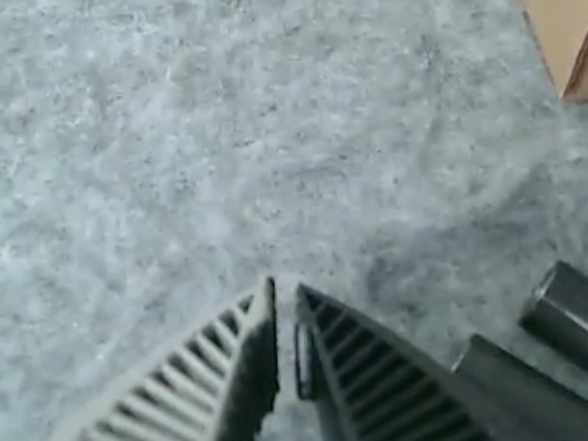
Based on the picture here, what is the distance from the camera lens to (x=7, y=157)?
0.205 m

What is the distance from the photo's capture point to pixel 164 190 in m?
0.195

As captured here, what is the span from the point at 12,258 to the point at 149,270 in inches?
1.39

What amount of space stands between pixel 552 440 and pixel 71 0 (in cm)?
18.0

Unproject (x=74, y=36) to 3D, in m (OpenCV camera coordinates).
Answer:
(-0.064, -0.054, 0.219)

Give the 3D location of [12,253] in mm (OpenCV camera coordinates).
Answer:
(-70, 8, 193)

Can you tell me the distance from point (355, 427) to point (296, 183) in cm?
10.2

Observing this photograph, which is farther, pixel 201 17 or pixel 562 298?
pixel 201 17

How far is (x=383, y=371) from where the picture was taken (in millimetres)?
104

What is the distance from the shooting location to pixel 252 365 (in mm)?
108

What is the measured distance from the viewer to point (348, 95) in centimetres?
19.9

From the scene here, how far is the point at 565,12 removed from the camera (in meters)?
0.181

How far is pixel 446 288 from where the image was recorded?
0.571ft

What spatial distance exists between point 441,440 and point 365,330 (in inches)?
0.95

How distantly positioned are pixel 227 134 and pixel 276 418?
7.5 cm

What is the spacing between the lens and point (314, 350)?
0.114 meters

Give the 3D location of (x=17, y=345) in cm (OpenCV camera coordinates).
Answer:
(-6.5, 2.9, 18.3)

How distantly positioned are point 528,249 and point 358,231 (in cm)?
4.2

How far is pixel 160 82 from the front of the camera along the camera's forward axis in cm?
20.9
